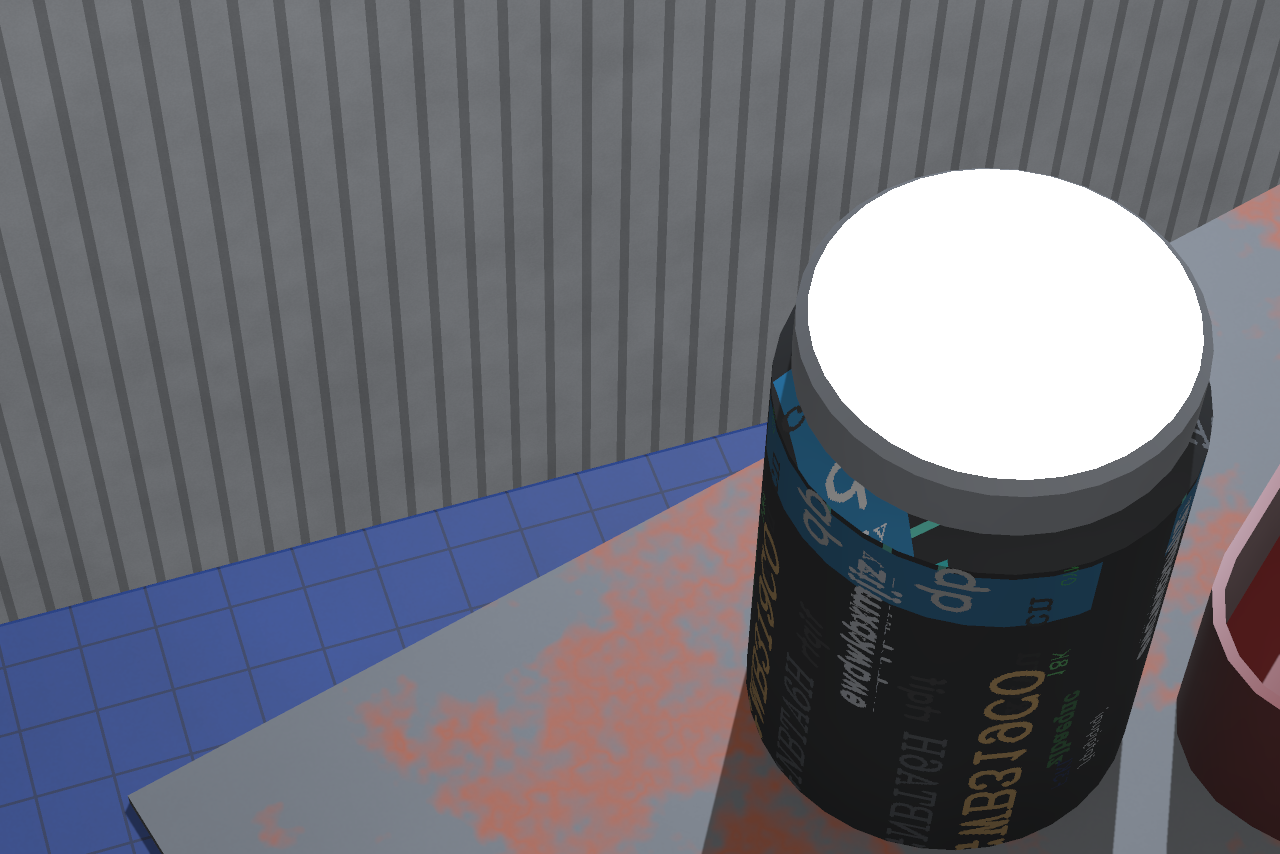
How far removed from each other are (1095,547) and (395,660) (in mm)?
166

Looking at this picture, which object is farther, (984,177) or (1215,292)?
(1215,292)

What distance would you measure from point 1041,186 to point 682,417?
76.2cm

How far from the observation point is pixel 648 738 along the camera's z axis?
1.900 feet

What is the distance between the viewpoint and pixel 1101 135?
1203 mm

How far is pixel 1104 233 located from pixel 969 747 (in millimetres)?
97

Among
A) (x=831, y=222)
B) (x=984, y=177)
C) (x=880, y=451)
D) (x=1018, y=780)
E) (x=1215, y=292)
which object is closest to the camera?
(x=880, y=451)

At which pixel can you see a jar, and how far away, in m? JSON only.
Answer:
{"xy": [972, 502], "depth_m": 0.471}

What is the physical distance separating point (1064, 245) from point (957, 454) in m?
0.049

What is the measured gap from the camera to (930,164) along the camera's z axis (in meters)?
1.180

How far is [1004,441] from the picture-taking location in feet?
1.551

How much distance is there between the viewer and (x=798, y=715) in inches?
21.52

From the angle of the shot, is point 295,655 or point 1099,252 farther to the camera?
point 295,655

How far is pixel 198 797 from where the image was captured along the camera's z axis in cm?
57.0

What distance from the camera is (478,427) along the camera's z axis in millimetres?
1221

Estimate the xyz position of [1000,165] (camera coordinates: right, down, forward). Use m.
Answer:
(0.148, -0.107, 1.196)

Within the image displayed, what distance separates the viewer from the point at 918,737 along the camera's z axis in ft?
1.728

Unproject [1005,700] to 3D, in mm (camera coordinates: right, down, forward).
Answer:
(64, 48, 515)
